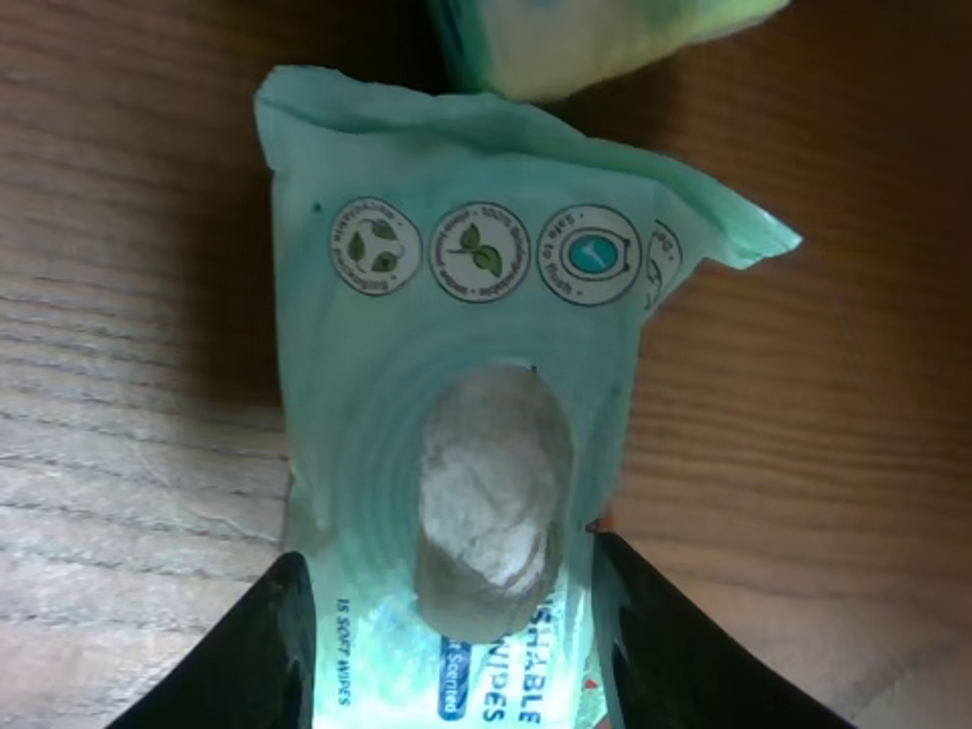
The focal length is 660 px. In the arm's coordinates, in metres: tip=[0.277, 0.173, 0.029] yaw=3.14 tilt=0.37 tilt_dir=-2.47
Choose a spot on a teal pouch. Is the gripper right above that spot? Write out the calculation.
Teal pouch: at (491, 235)
Spot straight below the gripper: (432, 603)
Offset right in the picture ≈ 0.007 m
Offset up in the picture ≈ 0.052 m
Picture right, in the arm's axes = (cos(yaw), sin(yaw)) = (cos(3.14), sin(3.14)) = (-1.000, 0.002)
Picture up, in the arm's axes = (-sin(yaw), cos(yaw)) = (-0.002, -1.000)
Move = offset right × picture right + offset up × picture up = 0.007 × (-1.000, 0.002) + 0.052 × (-0.002, -1.000) = (-0.007, -0.052) m
Target = tip + move = (0.277, 0.173) + (-0.007, -0.052) = (0.270, 0.121) m
Length of the move = √((-0.007)² + (-0.052)²) = 0.052 m
Lined up (within 0.02 m)? 0.052 ≥ 0.02, so no
